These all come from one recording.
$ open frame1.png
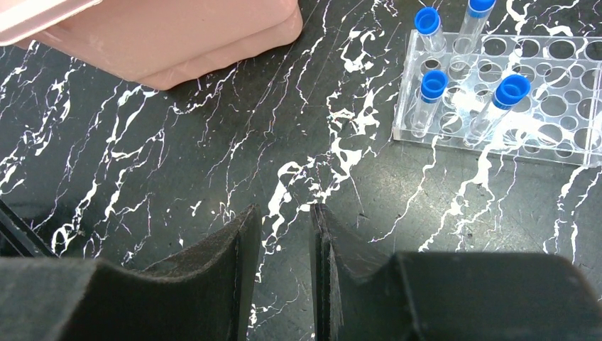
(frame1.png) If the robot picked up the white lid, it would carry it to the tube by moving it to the right in the frame.
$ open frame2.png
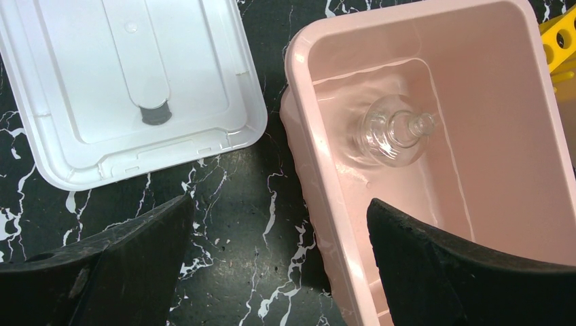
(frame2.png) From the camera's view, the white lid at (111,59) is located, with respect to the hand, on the left.
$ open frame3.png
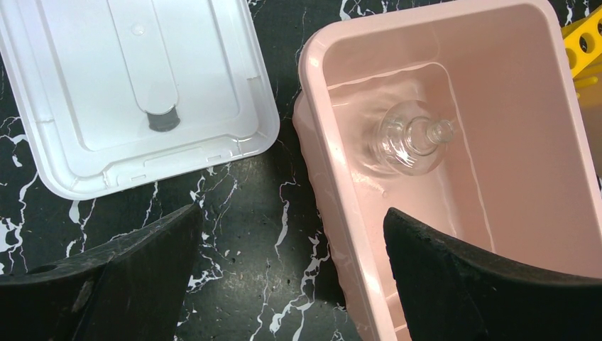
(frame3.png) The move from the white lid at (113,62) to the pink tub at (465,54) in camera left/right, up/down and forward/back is 336 millimetres right, 8 millimetres up and 3 millimetres forward.
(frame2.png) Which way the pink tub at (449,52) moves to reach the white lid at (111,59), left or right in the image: left.
